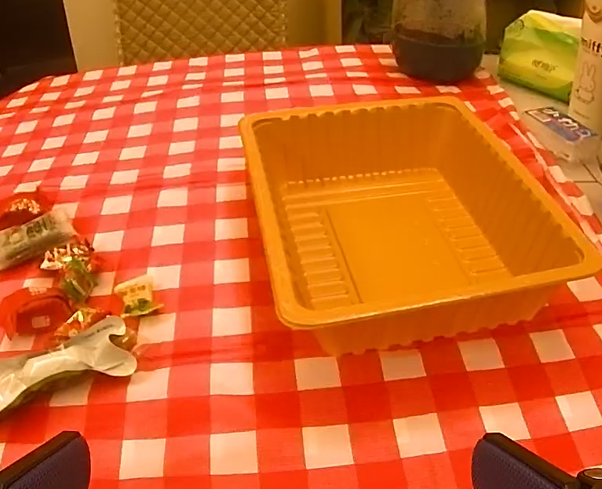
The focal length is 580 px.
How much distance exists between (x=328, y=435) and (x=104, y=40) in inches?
60.48

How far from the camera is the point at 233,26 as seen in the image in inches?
53.42

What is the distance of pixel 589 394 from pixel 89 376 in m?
0.333

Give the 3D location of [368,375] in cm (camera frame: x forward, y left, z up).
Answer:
(36.4, -4.3, -8.3)

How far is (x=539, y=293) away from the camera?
35.9 centimetres

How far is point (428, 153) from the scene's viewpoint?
0.557 m

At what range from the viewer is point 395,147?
55.0 centimetres

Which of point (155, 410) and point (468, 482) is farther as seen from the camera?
point (155, 410)

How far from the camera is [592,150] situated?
1.893 feet

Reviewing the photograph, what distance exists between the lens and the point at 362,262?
0.456 metres

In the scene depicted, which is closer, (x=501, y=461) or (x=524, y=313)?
(x=501, y=461)

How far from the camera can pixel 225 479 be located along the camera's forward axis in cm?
30.9

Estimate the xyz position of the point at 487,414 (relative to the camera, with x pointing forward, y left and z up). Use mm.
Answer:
(337, -115, -102)

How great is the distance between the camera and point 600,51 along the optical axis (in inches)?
22.40

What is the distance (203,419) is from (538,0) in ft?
4.395

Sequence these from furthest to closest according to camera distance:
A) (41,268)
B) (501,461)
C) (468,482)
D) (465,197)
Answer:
(465,197) > (41,268) > (468,482) > (501,461)

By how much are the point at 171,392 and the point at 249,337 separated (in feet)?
0.221

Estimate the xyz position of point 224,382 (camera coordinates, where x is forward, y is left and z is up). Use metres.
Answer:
(0.364, 0.048, -0.087)

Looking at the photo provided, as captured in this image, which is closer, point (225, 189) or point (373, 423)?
point (373, 423)

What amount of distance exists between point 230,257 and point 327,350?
0.429 ft

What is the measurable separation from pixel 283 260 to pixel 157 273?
0.457 feet

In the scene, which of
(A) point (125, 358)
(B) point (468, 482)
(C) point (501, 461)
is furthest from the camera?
(A) point (125, 358)

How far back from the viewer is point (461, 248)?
1.520ft
